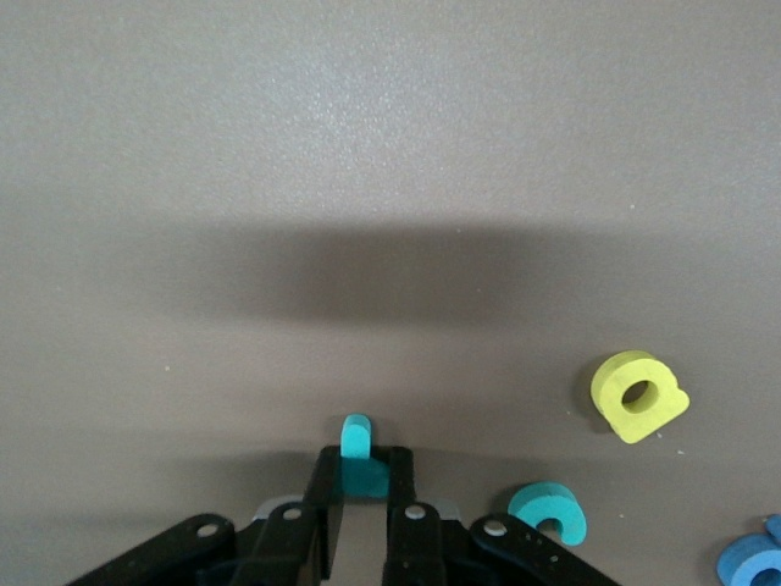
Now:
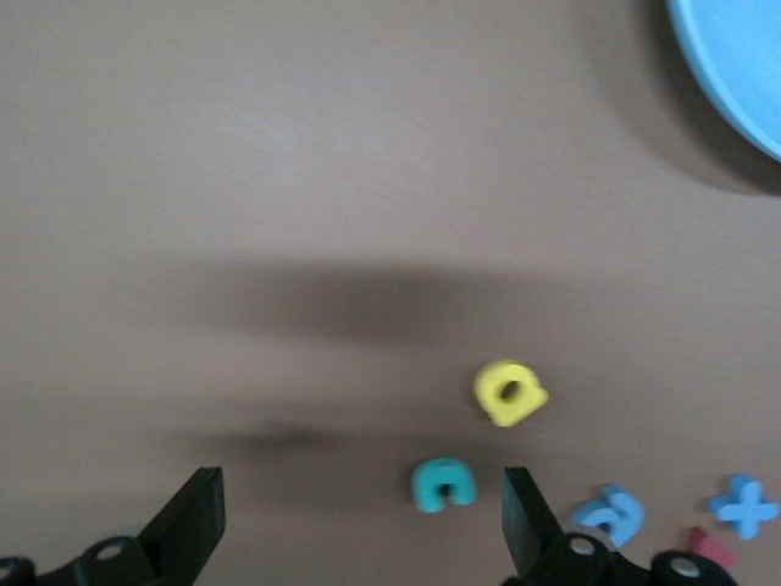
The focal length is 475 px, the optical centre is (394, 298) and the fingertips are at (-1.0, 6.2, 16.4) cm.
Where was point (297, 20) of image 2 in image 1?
out of view
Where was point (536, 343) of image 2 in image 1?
[674, 328]
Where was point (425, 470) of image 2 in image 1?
[525, 499]
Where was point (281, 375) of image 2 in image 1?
[326, 378]
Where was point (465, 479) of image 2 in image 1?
[577, 511]
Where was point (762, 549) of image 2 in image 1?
out of view
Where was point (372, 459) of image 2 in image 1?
[454, 485]
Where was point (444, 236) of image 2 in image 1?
[544, 181]
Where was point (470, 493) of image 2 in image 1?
[585, 530]
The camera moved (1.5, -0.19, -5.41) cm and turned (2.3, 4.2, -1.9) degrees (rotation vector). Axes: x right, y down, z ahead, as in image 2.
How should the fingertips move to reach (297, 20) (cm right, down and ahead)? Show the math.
Same point in image 1: out of view, so can't triangulate
Depth by eye ≈ 17.9 cm
Right of the camera = (x - centre x) × depth / focal length = (297 - 394) × 17.9 / 475 = -3.7 cm
Down from the camera = (y - centre y) × depth / focal length = (20 - 298) × 17.9 / 475 = -10.5 cm
Offset = (right, down, depth) - fingertips = (-3.7, -10.5, 17.9) - (-1.0, 6.2, 16.4) = (-2.7, -16.7, 1.5) cm
Would the fingertips close on that exact spot? no
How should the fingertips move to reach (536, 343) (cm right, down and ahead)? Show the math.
Same point in image 1: (674, 328)
Lens distortion: small
Without the rotation = (674, 328) rotated by (-2.3, -4.2, 1.9) degrees = (628, 354)
Disparity in x = 628 - 536 = 92 px
Pixels from centre = 628 - 394 = 234 px
Depth = (focal length × move right - pixels from centre × move ahead) / disparity = (475 × 1.5 - 234 × (-5.41)) / 92 = (712.5 - (-1265.94)) / 92 = 1978.44 / 92 = 21.5 cm
Right of the camera = (x - centre x) × depth / focal length = (536 - 394) × 21.5 / 475 = 6.4 cm
Down from the camera = (y - centre y) × depth / focal length = (343 - 298) × 21.5 / 475 = 2.0 cm
Offset = (right, down, depth) - fingertips = (6.4, 2.0, 21.5) - (-1.0, 6.2, 16.4) = (7.4, -4.2, 5.1) cm
Would the fingertips close on that exact spot? no
